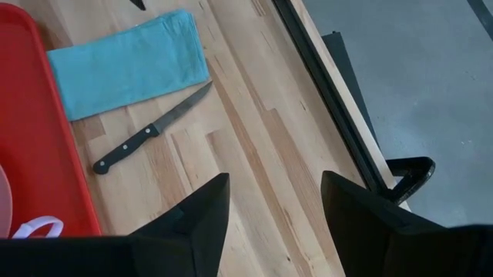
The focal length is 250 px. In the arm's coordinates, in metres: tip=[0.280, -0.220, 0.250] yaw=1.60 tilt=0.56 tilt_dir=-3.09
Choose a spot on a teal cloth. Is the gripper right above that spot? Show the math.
Teal cloth: pixel (141, 64)
Going straight down, the gripper lands at: (260, 188)
Error right in the picture: about -0.184 m
Error up in the picture: about 0.186 m
Picture right, in the arm's axes = (cos(yaw), sin(yaw)) = (cos(1.60), sin(1.60)) = (-0.029, 1.000)
Picture up, in the arm's axes = (-sin(yaw), cos(yaw)) = (-1.000, -0.029)
Move = error right * picture right + error up * picture up = -0.184 * (-0.029, 1.000) + 0.186 * (-1.000, -0.029) = (-0.181, -0.189) m
New position = tip + move = (0.280, -0.220) + (-0.181, -0.189) = (0.099, -0.409) m
Length of the move = sqrt((-0.181)^2 + (-0.189)^2) = 0.262 m
Lined up (within 0.02 m)? 0.262 >= 0.02, so no
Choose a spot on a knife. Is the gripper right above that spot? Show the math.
Knife: pixel (152, 130)
Going straight down, the gripper lands at: (260, 188)
Error right in the picture: about -0.158 m
Error up in the picture: about 0.082 m
Picture right, in the arm's axes = (cos(yaw), sin(yaw)) = (cos(1.60), sin(1.60)) = (-0.029, 1.000)
Picture up, in the arm's axes = (-sin(yaw), cos(yaw)) = (-1.000, -0.029)
Move = error right * picture right + error up * picture up = -0.158 * (-0.029, 1.000) + 0.082 * (-1.000, -0.029) = (-0.077, -0.160) m
New position = tip + move = (0.280, -0.220) + (-0.077, -0.160) = (0.203, -0.380) m
Length of the move = sqrt((-0.077)^2 + (-0.160)^2) = 0.178 m
Lined up (within 0.02 m)? 0.178 >= 0.02, so no
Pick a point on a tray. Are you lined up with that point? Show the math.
Tray: pixel (40, 162)
Going straight down, the gripper lands at: (260, 188)
Error right in the picture: about -0.323 m
Error up in the picture: about 0.034 m
Picture right, in the arm's axes = (cos(yaw), sin(yaw)) = (cos(1.60), sin(1.60)) = (-0.029, 1.000)
Picture up, in the arm's axes = (-sin(yaw), cos(yaw)) = (-1.000, -0.029)
Move = error right * picture right + error up * picture up = -0.323 * (-0.029, 1.000) + 0.034 * (-1.000, -0.029) = (-0.025, -0.324) m
New position = tip + move = (0.280, -0.220) + (-0.025, -0.324) = (0.255, -0.544) m
Length of the move = sqrt((-0.025)^2 + (-0.324)^2) = 0.325 m
Lined up (within 0.02 m)? 0.325 >= 0.02, so no
